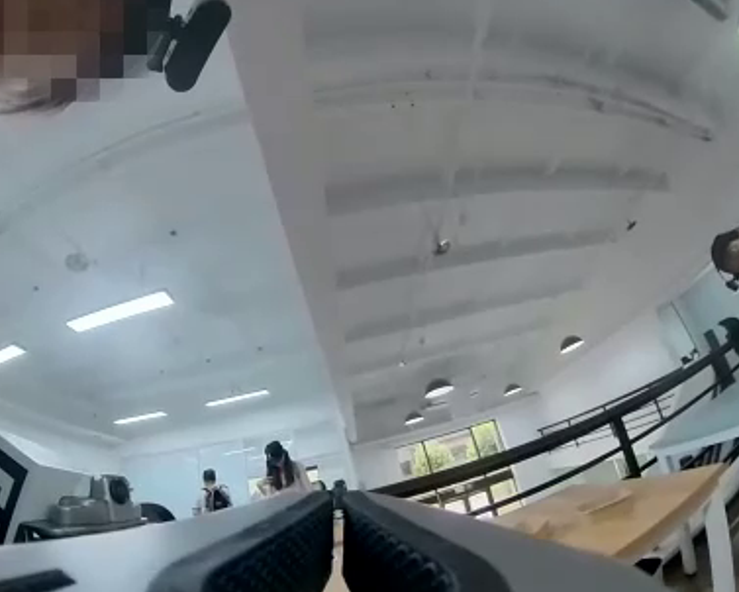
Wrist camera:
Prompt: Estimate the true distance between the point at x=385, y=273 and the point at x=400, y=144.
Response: roughly 1.97 m

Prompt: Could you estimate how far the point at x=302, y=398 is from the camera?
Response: roughly 6.04 m

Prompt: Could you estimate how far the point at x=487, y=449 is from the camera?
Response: roughly 7.41 m

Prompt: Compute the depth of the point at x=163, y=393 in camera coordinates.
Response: roughly 5.16 m

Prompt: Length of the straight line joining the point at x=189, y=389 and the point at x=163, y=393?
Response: roughly 0.58 m

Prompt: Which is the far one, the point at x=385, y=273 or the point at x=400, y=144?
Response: the point at x=385, y=273

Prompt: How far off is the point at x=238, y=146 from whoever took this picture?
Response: roughly 2.35 m

